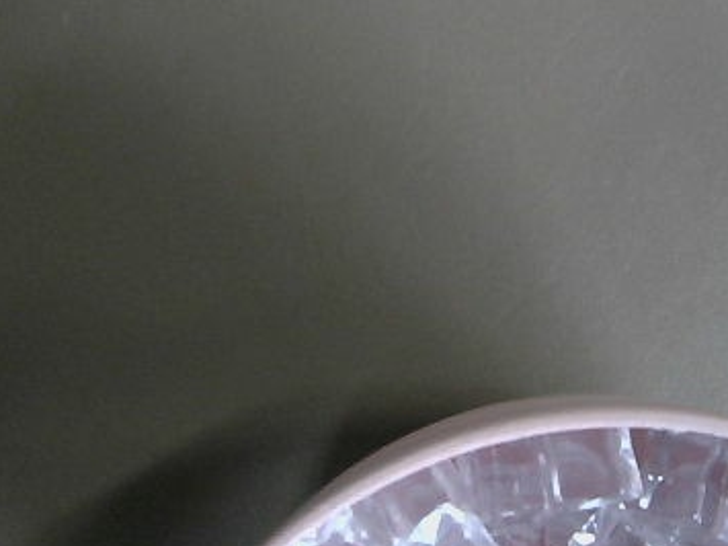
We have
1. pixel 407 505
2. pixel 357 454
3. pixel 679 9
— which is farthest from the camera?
pixel 357 454

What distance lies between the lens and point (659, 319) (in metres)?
0.28

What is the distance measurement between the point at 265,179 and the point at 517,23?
3.36 inches

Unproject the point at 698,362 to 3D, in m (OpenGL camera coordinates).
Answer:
(0.099, -0.027, -0.277)

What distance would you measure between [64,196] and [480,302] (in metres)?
0.12

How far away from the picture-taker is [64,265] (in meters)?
0.28

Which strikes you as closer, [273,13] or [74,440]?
[273,13]

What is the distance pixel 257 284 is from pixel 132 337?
0.130ft

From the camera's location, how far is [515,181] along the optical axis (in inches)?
10.73

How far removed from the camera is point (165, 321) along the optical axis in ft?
0.93

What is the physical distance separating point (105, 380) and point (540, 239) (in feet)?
0.44

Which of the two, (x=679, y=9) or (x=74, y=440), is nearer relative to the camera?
(x=679, y=9)

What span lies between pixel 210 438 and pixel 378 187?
89 mm

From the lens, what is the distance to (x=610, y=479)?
0.738 feet

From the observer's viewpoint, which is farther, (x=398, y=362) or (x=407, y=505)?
(x=398, y=362)

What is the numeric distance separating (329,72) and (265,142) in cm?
2.7

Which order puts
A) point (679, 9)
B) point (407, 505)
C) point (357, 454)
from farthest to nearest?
point (357, 454) → point (679, 9) → point (407, 505)

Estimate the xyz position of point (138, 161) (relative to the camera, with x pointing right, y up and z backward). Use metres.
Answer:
(-0.064, 0.032, -0.278)

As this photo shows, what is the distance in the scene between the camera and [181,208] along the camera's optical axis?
0.28 meters

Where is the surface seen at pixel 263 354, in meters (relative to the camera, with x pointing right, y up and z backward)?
(-0.029, -0.024, -0.285)

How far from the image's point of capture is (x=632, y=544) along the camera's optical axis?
0.23 meters

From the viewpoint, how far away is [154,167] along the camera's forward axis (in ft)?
0.91

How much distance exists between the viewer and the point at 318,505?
0.19 m
